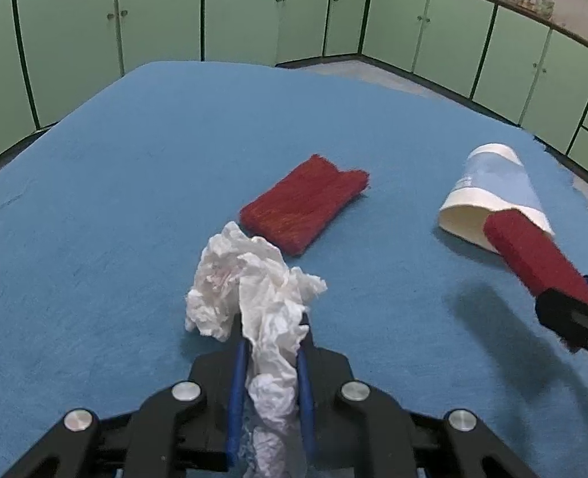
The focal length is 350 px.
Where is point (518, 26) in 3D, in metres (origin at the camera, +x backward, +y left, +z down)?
(-1.467, -1.339, -1.240)

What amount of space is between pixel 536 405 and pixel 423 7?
246.8 centimetres

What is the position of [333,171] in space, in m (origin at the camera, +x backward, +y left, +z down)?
(-0.235, -0.027, -0.046)

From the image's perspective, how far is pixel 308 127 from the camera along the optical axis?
305mm

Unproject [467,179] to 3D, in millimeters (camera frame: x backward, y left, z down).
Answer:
(-215, -117, -40)

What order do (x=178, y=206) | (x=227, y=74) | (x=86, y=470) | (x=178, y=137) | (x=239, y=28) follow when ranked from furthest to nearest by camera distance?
(x=239, y=28) > (x=227, y=74) > (x=178, y=137) > (x=178, y=206) > (x=86, y=470)

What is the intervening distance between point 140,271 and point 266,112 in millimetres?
209

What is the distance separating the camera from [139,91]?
1.141 feet

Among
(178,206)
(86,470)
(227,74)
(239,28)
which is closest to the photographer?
(86,470)

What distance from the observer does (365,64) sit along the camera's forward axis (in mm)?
2358

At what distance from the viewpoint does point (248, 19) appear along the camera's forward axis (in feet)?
5.182

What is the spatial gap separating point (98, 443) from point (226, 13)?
6.100ft

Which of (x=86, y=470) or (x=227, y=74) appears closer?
(x=86, y=470)

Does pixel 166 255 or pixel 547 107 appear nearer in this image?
pixel 166 255

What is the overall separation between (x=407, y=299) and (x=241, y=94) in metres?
0.278

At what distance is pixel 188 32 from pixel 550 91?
2.017 meters

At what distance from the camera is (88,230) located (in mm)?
190

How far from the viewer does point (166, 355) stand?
142mm

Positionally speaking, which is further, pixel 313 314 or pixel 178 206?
pixel 178 206

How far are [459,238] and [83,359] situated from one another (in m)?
0.230

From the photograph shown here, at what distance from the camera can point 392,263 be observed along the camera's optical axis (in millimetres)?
195

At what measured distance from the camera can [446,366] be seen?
0.150 metres

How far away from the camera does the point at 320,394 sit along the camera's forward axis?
7.7cm
